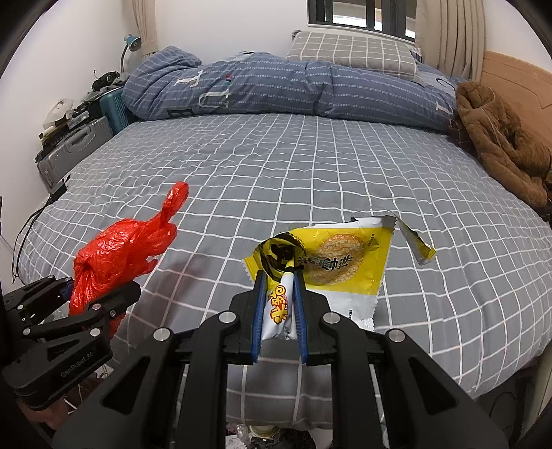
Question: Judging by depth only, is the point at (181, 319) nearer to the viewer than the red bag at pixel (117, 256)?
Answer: No.

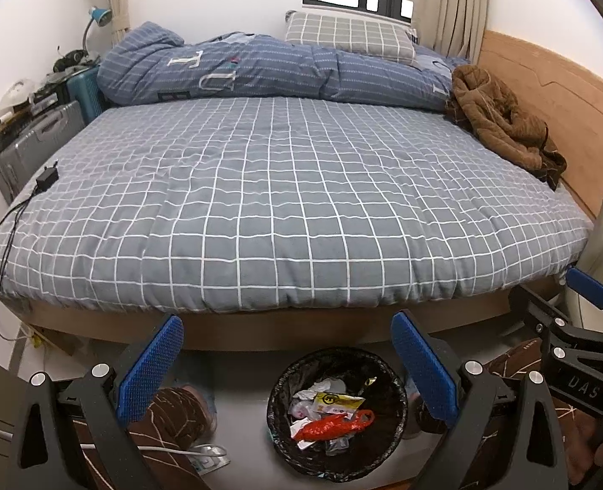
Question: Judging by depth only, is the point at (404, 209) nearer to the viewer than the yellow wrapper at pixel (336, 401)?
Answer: Yes.

